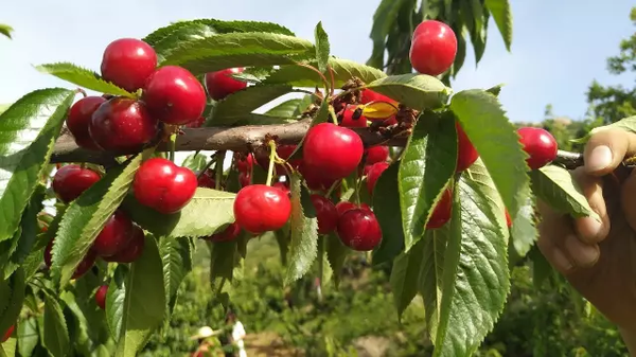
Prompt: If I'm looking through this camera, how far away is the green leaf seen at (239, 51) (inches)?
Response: 12.9

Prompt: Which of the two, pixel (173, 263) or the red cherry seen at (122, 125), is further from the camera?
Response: pixel (173, 263)

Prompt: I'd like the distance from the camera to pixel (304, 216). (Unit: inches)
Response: 13.3

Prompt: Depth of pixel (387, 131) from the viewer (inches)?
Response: 13.6

